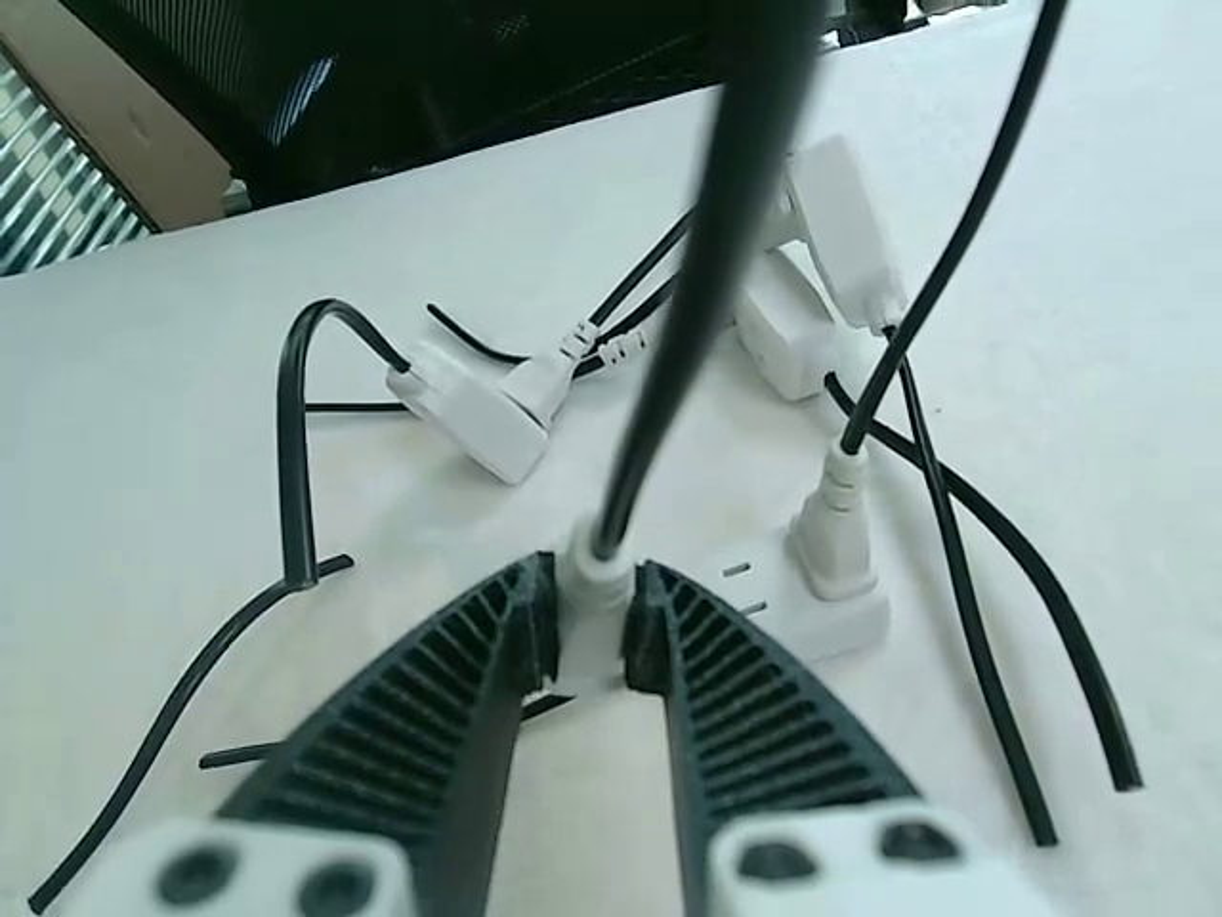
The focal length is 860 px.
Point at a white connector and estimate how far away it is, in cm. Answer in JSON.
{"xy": [596, 587], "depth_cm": 12.7}
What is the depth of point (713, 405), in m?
0.277
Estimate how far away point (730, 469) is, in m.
0.260
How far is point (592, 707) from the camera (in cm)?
22.2
